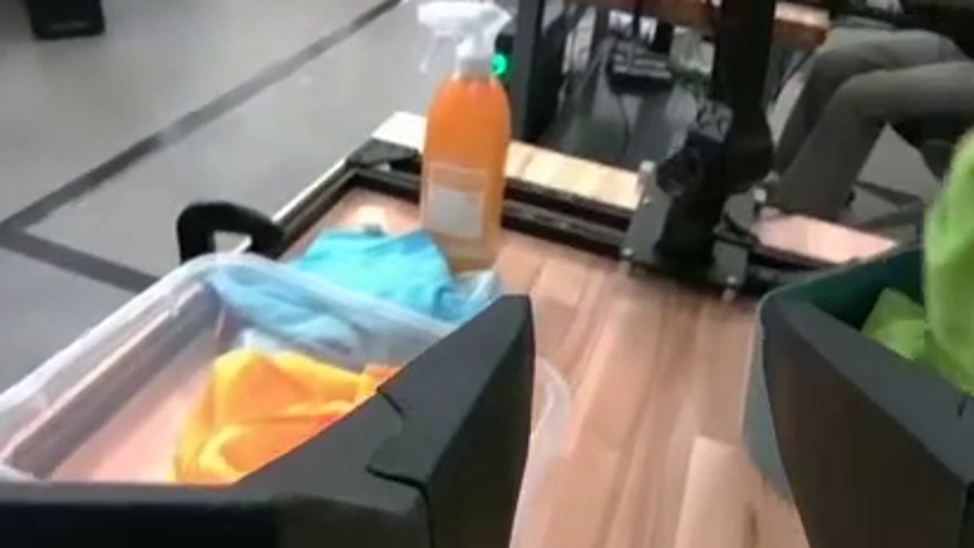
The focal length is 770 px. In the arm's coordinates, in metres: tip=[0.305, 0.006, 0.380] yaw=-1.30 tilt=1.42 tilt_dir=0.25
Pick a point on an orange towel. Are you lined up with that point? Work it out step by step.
Orange towel: at (280, 394)
Spot straight below the gripper: below the image
Offset right in the image: about -0.148 m
Offset up in the image: about 0.235 m
Image right, in the arm's axes = (cos(yaw), sin(yaw)) = (cos(-1.30), sin(-1.30)) = (0.267, -0.964)
Image up, in the arm's axes = (-sin(yaw), cos(yaw)) = (0.964, 0.267)
Move = offset right * image right + offset up * image up = -0.148 * (0.267, -0.964) + 0.235 * (0.964, 0.267) = (0.187, 0.205) m
New position = tip + move = (0.305, 0.006) + (0.187, 0.205) = (0.492, 0.211) m
Length of the move = sqrt(0.187^2 + 0.205^2) = 0.277 m
Lined up (within 0.02 m)? 0.277 >= 0.02, so no
